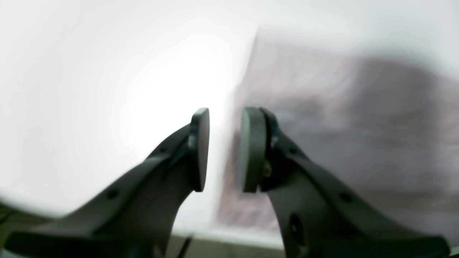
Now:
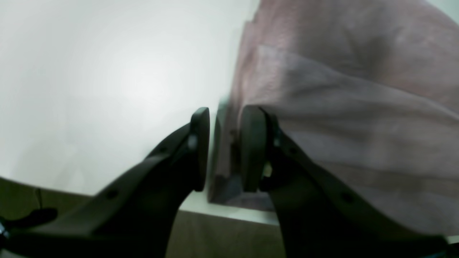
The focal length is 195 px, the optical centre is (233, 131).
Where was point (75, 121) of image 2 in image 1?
[125, 165]
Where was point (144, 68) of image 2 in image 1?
[168, 125]
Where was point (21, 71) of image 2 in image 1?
[93, 135]
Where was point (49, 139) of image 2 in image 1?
[109, 179]
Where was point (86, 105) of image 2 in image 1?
[132, 154]
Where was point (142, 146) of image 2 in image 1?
hidden
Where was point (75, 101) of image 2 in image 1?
[125, 152]
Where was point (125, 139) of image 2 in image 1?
hidden
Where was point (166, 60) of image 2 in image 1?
[182, 118]
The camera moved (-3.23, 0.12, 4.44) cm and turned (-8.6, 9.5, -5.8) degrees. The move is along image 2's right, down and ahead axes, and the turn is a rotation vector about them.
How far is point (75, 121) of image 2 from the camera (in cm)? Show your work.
Match in image 1: (125, 165)
Lens distortion: small
With the camera's turn undone = (125, 165) rotated by (8.6, -9.5, 5.8) degrees = (78, 124)
Disparity in x = 78 - 75 = 3 px, too small to triangulate
Depth by eye ≈ 14.1 cm
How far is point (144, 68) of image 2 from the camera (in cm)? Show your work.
Match in image 1: (168, 125)
Lens distortion: small
With the camera's turn undone = (168, 125) rotated by (8.6, -9.5, 5.8) degrees = (131, 85)
Disparity in y = 85 - 68 = 17 px
Pixels from centre = 85 - 131 = -46 px
Depth = (focal length · move down - pixels from centre · move ahead) / disparity = (195 · 0.12 - (-46) · 4.44) / 17 = (23.4 - (-204.24)) / 17 = 227.64 / 17 = 13.4 cm
